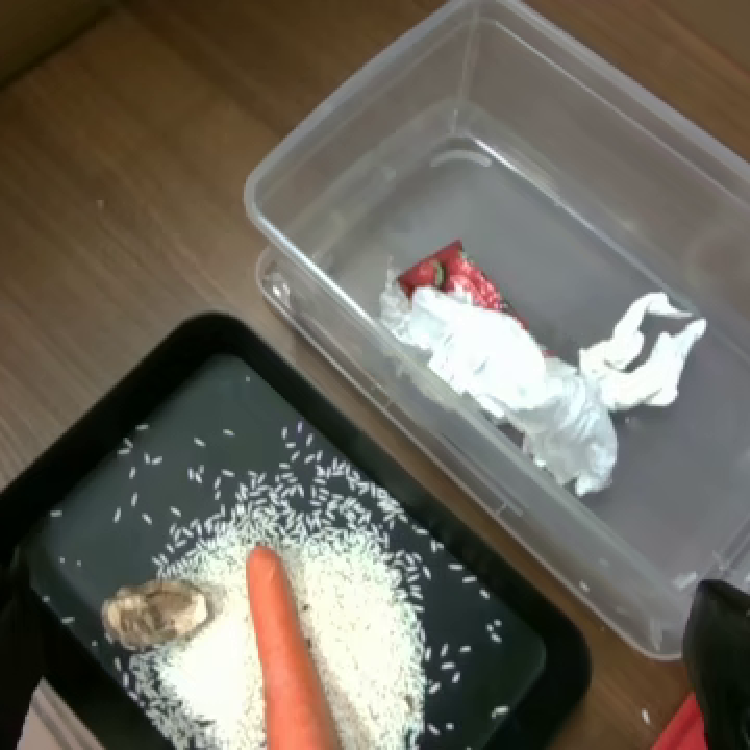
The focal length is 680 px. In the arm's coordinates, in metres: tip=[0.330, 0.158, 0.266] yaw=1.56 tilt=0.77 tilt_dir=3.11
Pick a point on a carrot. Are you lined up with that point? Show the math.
Carrot: at (294, 686)
Spot straight below the gripper: (349, 604)
Offset right in the picture: about -0.026 m
Offset up in the picture: about -0.037 m
Picture right, in the arm's axes = (cos(yaw), sin(yaw)) = (cos(1.56), sin(1.56)) = (0.011, 1.000)
Picture up, in the arm's axes = (-sin(yaw), cos(yaw)) = (-1.000, 0.011)
Move = offset right * picture right + offset up * picture up = -0.026 * (0.011, 1.000) + (-0.037) * (-1.000, 0.011) = (0.037, -0.026) m
New position = tip + move = (0.330, 0.158) + (0.037, -0.026) = (0.367, 0.132) m
Distance to move = sqrt(0.037^2 + (-0.026)^2) = 0.045 m
Lined up (within 0.02 m)? 0.045 >= 0.02, so no
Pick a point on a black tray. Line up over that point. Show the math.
Black tray: at (211, 386)
Spot straight below the gripper: (349, 604)
Offset right in the picture: about -0.081 m
Offset up in the picture: about 0.118 m
Picture right, in the arm's axes = (cos(yaw), sin(yaw)) = (cos(1.56), sin(1.56)) = (0.011, 1.000)
Picture up, in the arm's axes = (-sin(yaw), cos(yaw)) = (-1.000, 0.011)
Move = offset right * picture right + offset up * picture up = -0.081 * (0.011, 1.000) + 0.118 * (-1.000, 0.011) = (-0.119, -0.080) m
New position = tip + move = (0.330, 0.158) + (-0.119, -0.080) = (0.211, 0.078) m
Distance to move = sqrt((-0.119)^2 + (-0.080)^2) = 0.143 m
Lined up to begin with (within 0.02 m)? 0.143 >= 0.02, so no
